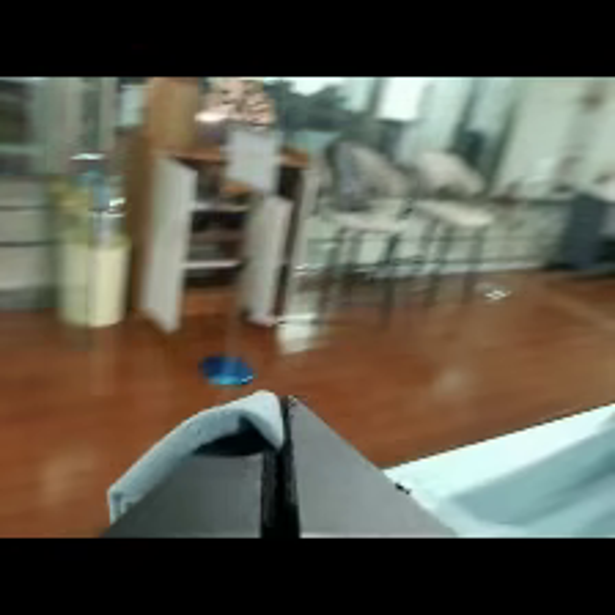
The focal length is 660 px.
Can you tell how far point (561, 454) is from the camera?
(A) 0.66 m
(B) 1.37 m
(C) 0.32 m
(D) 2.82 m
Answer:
B
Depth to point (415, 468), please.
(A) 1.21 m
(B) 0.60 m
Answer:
A
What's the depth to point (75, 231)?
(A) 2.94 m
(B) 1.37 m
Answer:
A
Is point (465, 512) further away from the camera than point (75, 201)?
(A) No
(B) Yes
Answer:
A
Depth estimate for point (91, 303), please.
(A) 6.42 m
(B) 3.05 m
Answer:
B
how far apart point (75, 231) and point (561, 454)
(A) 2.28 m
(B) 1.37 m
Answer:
A
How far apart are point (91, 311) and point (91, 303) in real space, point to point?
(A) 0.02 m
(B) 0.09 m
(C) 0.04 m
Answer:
C
